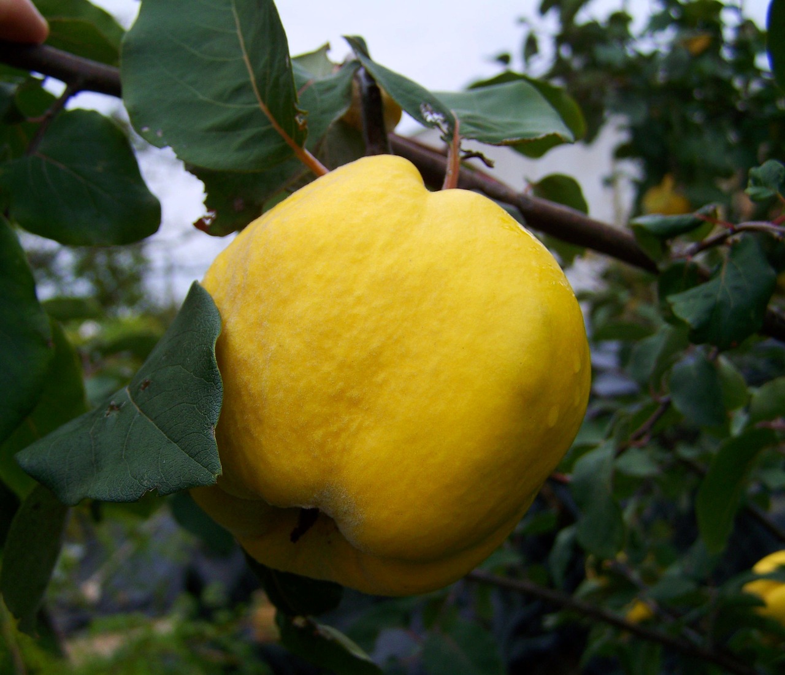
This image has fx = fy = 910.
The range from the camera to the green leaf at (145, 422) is 17.9 centimetres.
